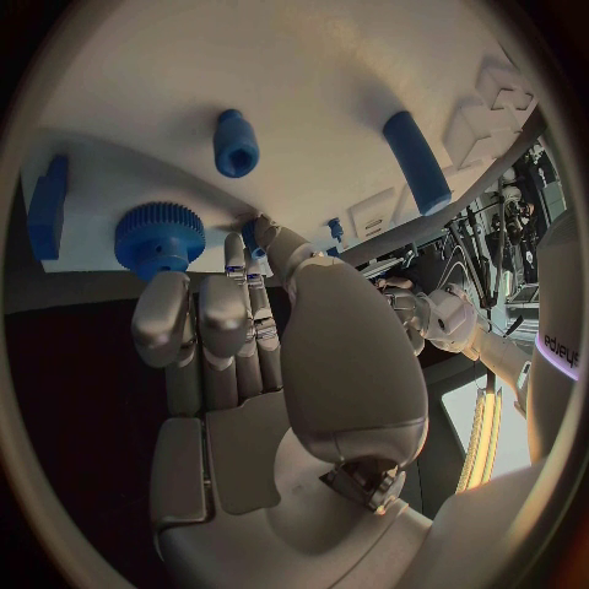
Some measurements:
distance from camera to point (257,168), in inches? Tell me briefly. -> The camera sees point (257,168) at a depth of 2.8 in.
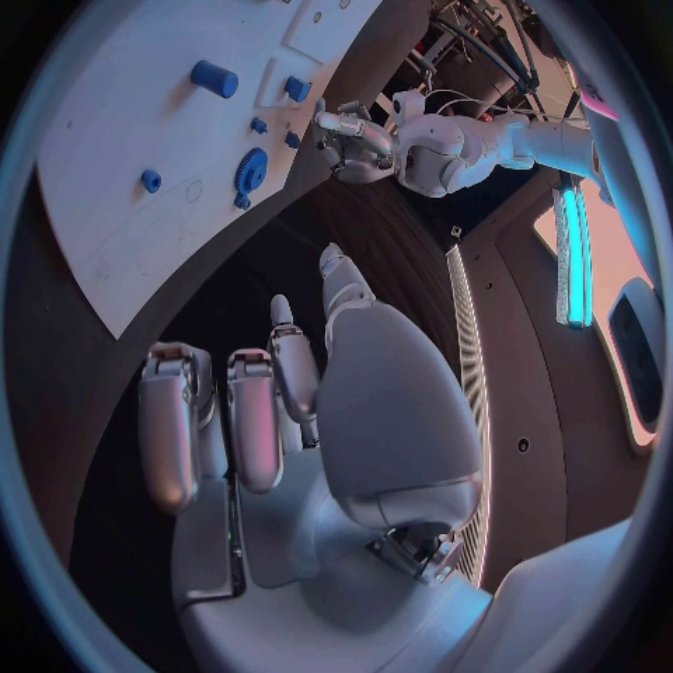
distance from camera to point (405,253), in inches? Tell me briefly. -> The camera sees point (405,253) at a depth of 58.7 in.
